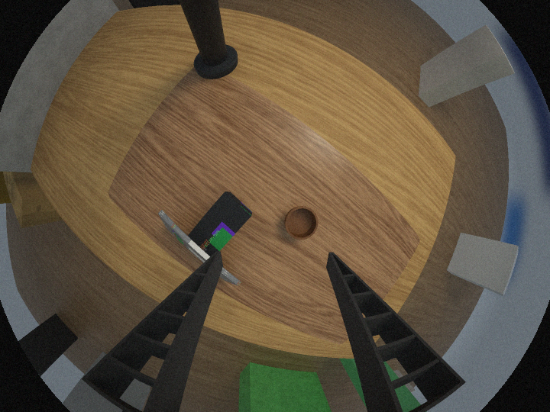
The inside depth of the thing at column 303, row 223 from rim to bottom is 2 centimetres.
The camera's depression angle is 83 degrees.
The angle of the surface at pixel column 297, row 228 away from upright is 90 degrees.
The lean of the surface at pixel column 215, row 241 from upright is 90 degrees.
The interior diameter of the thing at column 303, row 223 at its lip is 5 centimetres.
